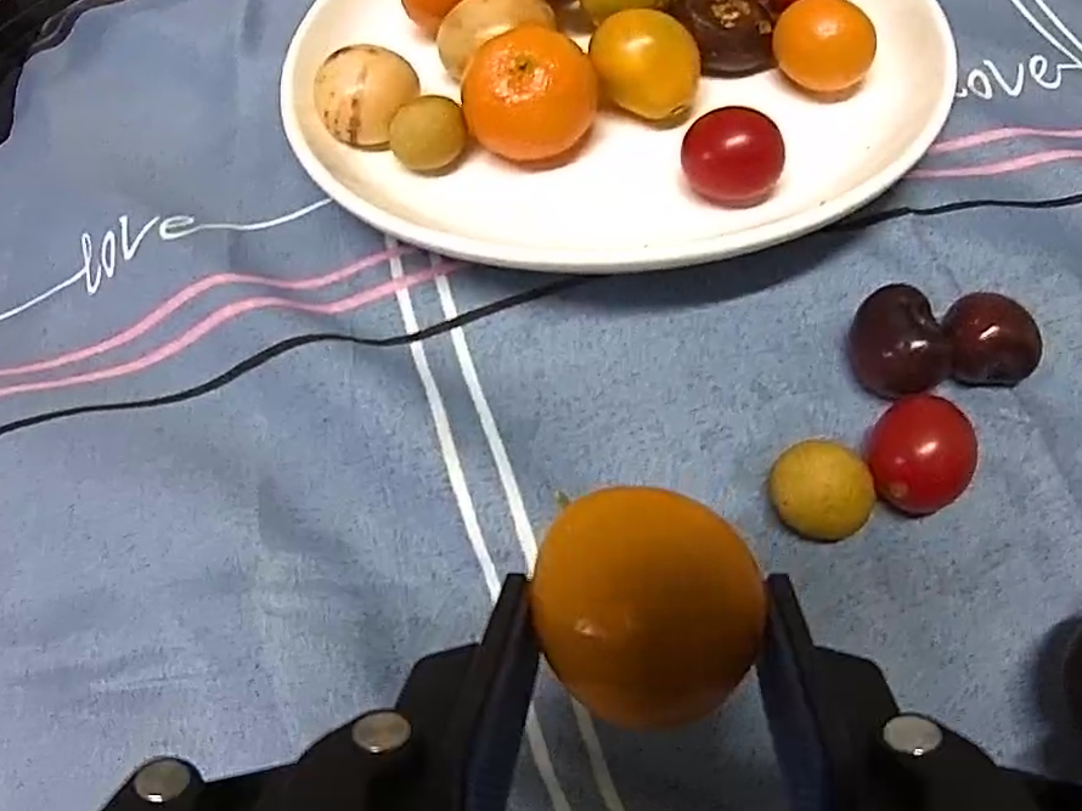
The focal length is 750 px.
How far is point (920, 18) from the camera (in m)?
0.252
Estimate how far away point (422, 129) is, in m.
0.229
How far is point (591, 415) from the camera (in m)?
0.212
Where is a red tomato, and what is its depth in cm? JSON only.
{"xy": [923, 450], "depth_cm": 18.2}
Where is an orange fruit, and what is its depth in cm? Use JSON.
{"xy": [646, 593], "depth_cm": 10.1}
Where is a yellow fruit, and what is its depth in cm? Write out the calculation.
Location: (822, 483)
Opposite edges: (773, 466), (869, 514)
Span in pixels = sqrt((869 - 773)^2 + (514 - 466)^2) = 107 px
Real span ≈ 2.8 cm
Distance = focal length * real span / span in pixels = 750 * 2.8 / 107 = 19.6 cm
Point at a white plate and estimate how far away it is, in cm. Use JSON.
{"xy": [619, 209], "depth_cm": 23.7}
